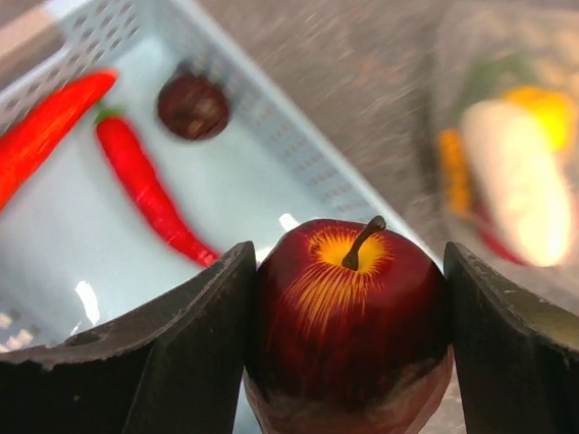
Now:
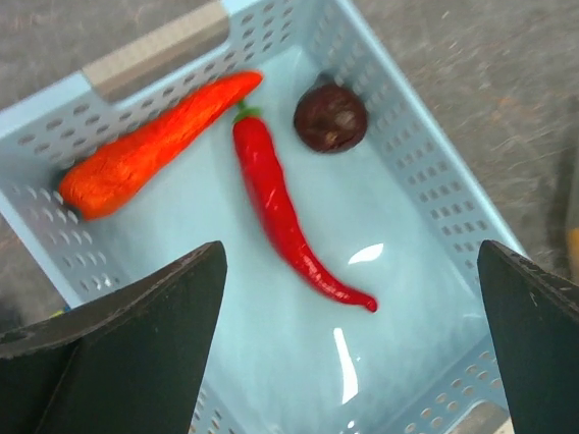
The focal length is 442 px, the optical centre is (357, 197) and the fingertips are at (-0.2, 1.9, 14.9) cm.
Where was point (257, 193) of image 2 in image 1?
[130, 191]
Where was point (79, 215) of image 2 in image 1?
out of view
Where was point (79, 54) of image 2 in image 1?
out of view
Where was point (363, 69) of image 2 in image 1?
[213, 58]
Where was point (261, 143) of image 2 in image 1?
[125, 142]
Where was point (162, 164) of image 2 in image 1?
[23, 177]
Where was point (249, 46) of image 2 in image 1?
[93, 46]
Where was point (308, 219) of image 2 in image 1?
[190, 207]
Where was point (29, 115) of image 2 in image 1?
out of view
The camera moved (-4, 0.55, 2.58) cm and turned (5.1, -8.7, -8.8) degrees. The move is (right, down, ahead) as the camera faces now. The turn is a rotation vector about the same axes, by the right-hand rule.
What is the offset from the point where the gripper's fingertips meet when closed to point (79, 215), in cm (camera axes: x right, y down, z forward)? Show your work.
In image 1: out of view, so can't triangulate
Depth by eye ≈ 26.9 cm
Right of the camera ≈ -17.1 cm
Down from the camera ≈ 1.1 cm
Offset = (right, down, depth) - fingertips = (-17.1, 1.1, 26.9) - (-0.2, 1.9, 14.9) = (-16.9, -0.8, 12.0) cm
Would the fingertips close on that exact spot? no
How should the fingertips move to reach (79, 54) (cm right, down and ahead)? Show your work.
In image 1: out of view, so can't triangulate
Depth by eye ≈ 29.6 cm
Right of the camera ≈ -18.9 cm
Down from the camera ≈ -9.7 cm
Offset = (right, down, depth) - fingertips = (-18.9, -9.7, 29.6) - (-0.2, 1.9, 14.9) = (-18.7, -11.6, 14.7) cm
Would the fingertips close on that exact spot? no
